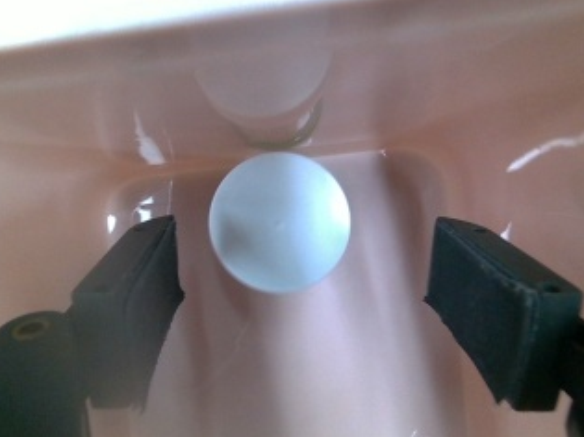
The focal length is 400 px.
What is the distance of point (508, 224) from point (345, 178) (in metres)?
0.068

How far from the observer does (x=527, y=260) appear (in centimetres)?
8.1

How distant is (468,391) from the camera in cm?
16.9

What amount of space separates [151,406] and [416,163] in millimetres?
155

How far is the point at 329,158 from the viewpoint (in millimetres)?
167

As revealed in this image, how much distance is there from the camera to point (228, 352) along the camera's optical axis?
0.569 ft

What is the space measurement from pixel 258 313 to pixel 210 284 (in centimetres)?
2.4

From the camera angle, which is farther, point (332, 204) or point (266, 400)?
point (266, 400)

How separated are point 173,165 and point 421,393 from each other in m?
0.141

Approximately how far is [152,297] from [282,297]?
0.094 meters

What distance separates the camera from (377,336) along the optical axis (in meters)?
0.170

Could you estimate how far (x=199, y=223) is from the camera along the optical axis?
0.170 metres

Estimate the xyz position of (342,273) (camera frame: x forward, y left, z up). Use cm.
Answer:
(16.9, -2.0, -2.3)

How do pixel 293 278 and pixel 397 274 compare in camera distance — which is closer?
pixel 293 278

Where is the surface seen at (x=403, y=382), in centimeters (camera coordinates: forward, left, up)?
(17.1, -4.6, -6.9)

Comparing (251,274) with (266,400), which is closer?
(251,274)

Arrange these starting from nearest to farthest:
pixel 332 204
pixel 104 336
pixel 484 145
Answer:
pixel 104 336 → pixel 332 204 → pixel 484 145

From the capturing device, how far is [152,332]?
82 mm

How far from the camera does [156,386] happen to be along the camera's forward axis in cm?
17.6

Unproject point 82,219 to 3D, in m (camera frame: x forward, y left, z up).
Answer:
(0.160, 0.086, 0.000)

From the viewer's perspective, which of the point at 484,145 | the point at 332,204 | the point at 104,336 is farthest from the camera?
the point at 484,145

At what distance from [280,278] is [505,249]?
0.185ft

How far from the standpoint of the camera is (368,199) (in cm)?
16.7
